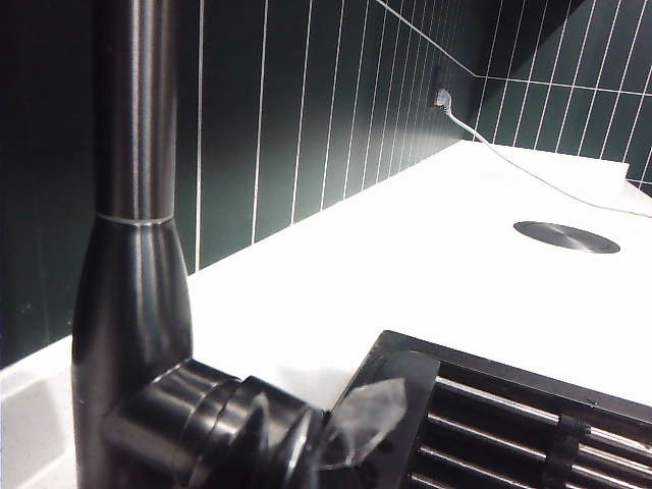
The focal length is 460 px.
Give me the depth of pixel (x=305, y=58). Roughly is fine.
roughly 42 cm
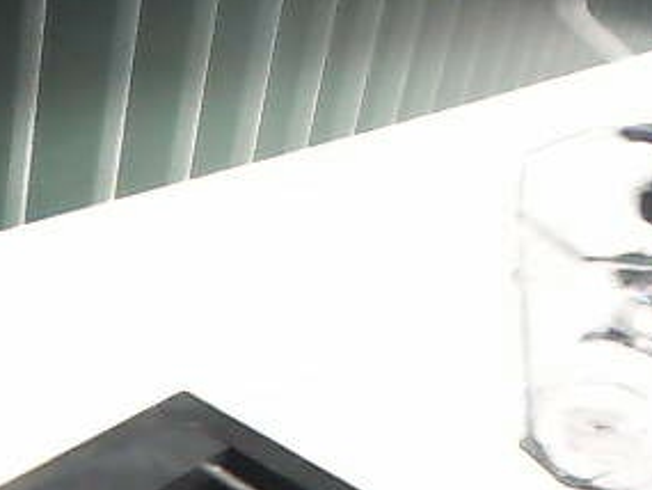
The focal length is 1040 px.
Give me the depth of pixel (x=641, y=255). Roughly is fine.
roughly 30 cm
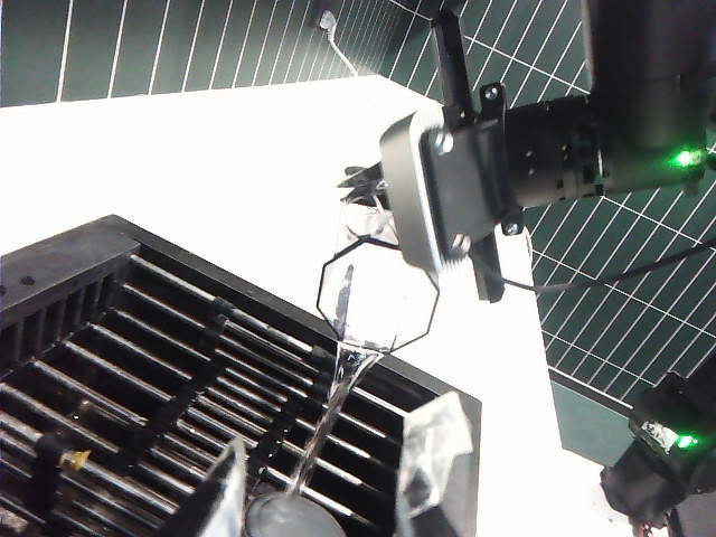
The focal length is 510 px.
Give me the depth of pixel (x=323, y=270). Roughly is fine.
roughly 31 cm
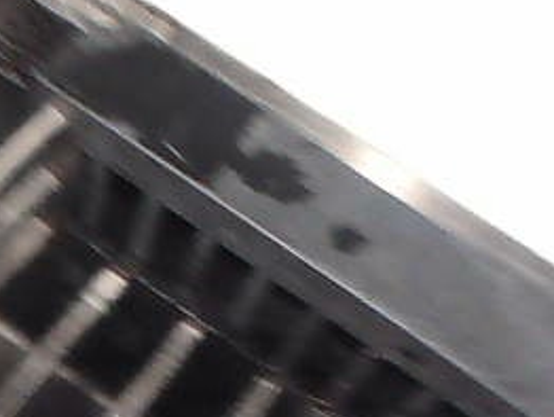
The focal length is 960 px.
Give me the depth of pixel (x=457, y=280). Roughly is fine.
roughly 27 cm
